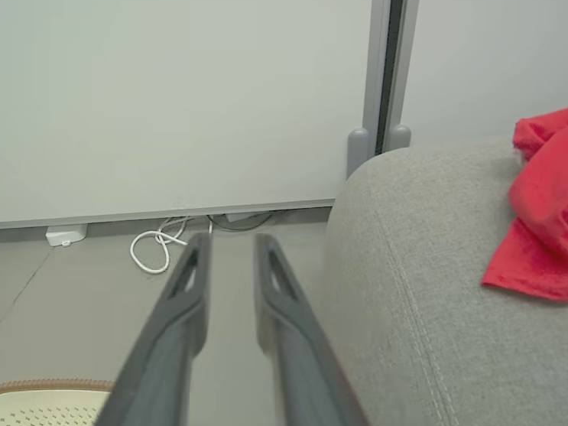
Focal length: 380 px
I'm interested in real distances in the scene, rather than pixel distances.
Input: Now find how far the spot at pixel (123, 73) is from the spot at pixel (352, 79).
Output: roughly 416 millimeters
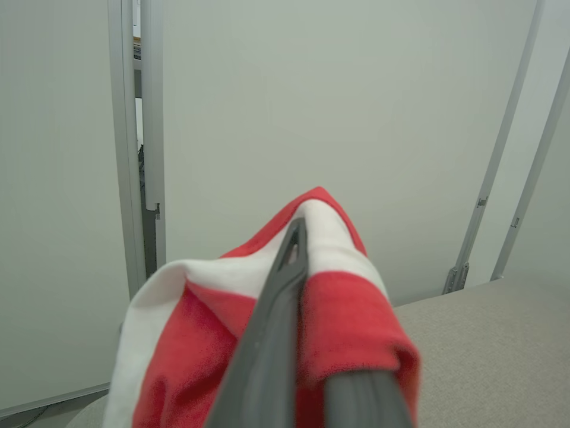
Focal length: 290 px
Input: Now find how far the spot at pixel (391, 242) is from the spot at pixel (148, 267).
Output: roughly 624 millimeters
